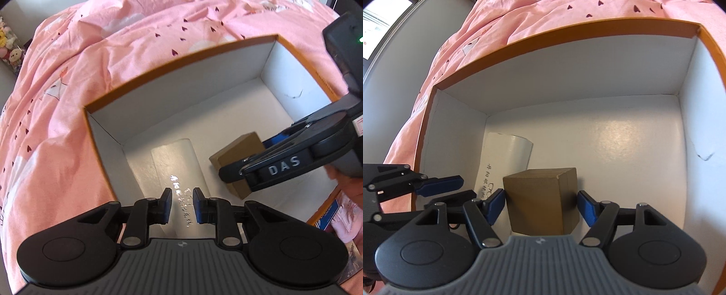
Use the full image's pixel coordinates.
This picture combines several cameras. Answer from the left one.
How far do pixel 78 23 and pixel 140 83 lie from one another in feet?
1.370

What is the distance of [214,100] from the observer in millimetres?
281

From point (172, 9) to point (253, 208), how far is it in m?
0.495

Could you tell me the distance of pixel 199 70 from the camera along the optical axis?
0.201 metres

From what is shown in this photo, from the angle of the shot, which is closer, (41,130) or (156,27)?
(41,130)

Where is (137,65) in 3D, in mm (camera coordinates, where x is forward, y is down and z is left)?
(270, -156, 82)

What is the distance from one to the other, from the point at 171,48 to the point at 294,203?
348mm

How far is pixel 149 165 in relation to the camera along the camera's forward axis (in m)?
0.248

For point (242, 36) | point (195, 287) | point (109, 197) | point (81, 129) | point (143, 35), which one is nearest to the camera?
point (195, 287)

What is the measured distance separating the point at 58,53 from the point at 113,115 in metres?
0.377

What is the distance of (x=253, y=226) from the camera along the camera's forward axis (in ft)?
0.252

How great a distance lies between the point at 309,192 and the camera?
0.223 metres

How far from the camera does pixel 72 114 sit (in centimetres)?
22.8

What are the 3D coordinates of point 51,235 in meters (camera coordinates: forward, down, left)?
(0.049, 0.035, 0.055)

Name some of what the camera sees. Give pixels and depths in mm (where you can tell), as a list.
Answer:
- pink sheet (56, 113): 232 mm
- white case (172, 163)
- orange-rimmed box (181, 59): 170 mm

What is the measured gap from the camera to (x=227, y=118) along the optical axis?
0.271 m

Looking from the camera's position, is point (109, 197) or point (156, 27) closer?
point (109, 197)

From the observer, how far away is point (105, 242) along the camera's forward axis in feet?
0.179
